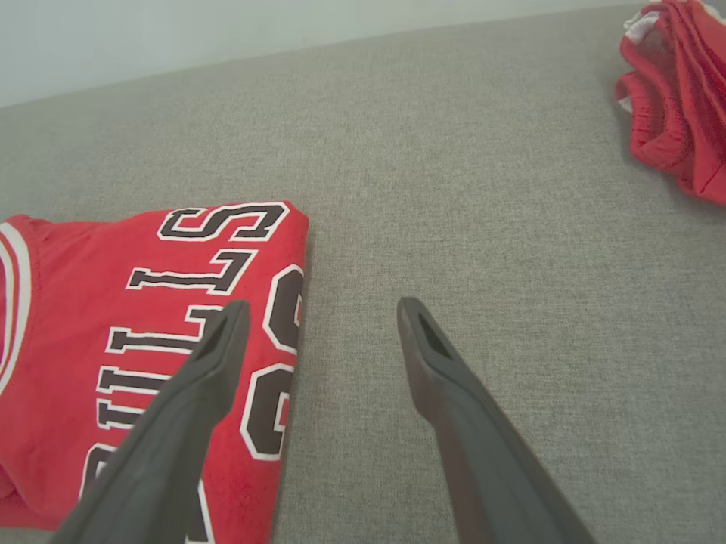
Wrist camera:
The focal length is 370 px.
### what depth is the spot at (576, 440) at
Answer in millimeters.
Around 154 mm

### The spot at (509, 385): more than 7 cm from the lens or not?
Yes

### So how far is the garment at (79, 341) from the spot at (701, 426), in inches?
Around 11.2 in

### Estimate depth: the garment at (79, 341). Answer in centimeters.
Around 17.3 cm

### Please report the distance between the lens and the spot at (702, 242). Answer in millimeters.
Around 191 mm

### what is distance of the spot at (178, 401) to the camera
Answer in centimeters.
Around 7.1 cm

